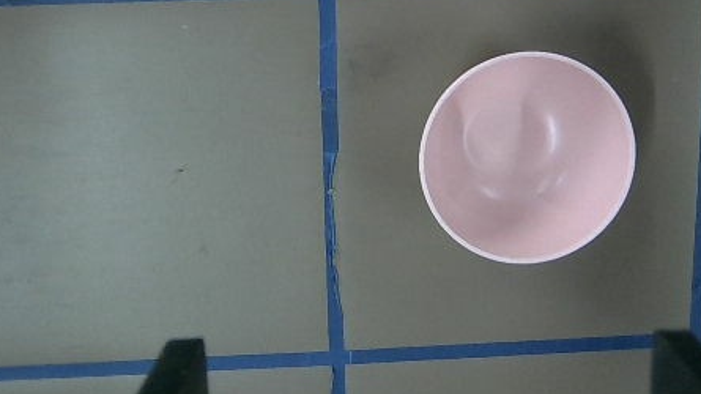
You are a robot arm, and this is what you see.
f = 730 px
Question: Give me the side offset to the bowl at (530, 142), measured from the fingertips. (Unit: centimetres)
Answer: 8.3 cm to the right

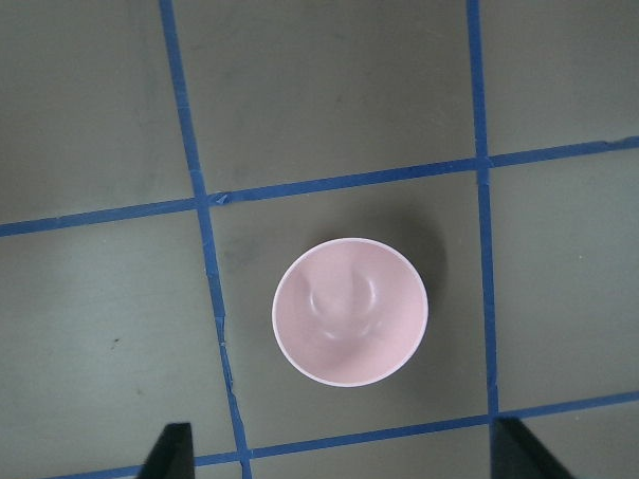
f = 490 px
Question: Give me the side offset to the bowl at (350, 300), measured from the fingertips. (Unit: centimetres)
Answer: 2.7 cm to the right

